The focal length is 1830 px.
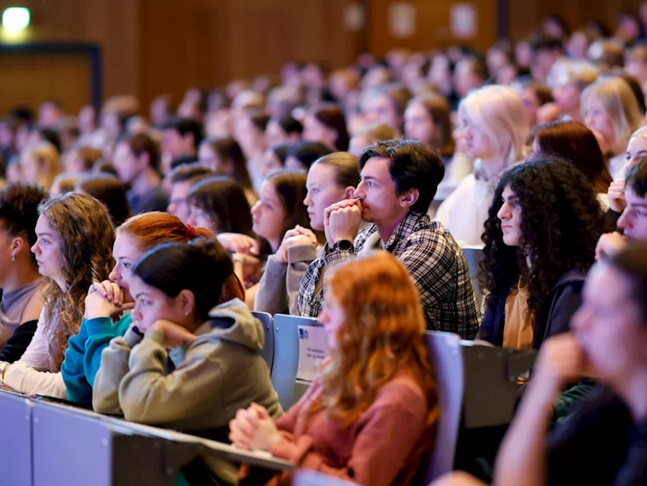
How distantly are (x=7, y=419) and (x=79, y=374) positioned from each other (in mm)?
355

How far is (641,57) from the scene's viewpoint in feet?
41.9

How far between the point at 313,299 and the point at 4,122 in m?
13.2

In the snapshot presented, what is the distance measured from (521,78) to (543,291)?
27.6ft

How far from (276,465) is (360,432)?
0.21m

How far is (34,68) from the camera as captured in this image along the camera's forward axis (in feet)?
72.9

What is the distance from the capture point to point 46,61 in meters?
22.2

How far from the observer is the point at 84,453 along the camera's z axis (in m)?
4.60

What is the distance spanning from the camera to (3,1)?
2152 centimetres

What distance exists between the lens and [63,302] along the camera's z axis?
246 inches

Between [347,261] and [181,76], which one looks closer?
[347,261]

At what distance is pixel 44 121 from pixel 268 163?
1094 centimetres

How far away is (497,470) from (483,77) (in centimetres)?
1198

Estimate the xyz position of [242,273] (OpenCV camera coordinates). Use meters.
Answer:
(-0.33, 0.12, 7.41)

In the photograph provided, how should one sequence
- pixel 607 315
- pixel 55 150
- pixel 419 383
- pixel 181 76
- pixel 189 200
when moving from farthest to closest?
pixel 181 76
pixel 55 150
pixel 189 200
pixel 419 383
pixel 607 315

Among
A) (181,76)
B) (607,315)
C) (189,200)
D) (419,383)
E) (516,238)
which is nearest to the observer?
(607,315)

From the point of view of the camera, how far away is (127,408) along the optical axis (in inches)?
188

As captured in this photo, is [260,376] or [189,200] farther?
[189,200]

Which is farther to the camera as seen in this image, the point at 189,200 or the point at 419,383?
the point at 189,200

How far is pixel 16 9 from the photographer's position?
2126cm

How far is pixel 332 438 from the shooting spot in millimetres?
4383

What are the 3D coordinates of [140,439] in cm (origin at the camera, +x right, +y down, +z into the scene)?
(-43, 47, 435)

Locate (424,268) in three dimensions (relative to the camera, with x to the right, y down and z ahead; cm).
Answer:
(31, 8, 561)
